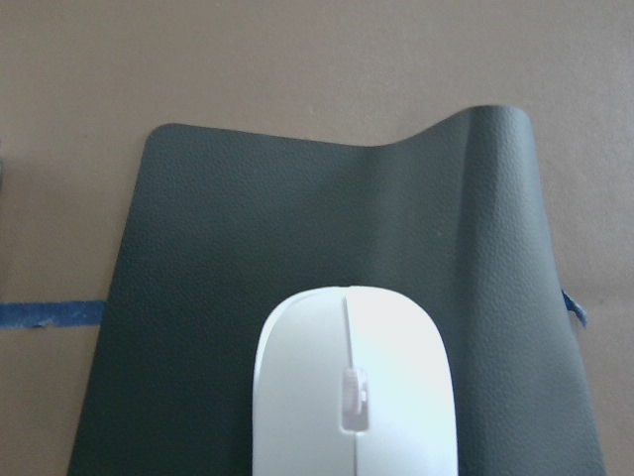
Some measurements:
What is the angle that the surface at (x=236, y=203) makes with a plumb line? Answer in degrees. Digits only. 90
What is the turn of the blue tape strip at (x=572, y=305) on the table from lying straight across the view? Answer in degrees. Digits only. 52
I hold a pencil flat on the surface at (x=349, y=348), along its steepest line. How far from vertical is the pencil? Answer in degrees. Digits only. 79
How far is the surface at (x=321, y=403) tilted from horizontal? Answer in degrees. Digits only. 27
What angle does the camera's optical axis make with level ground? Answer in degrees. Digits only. 73
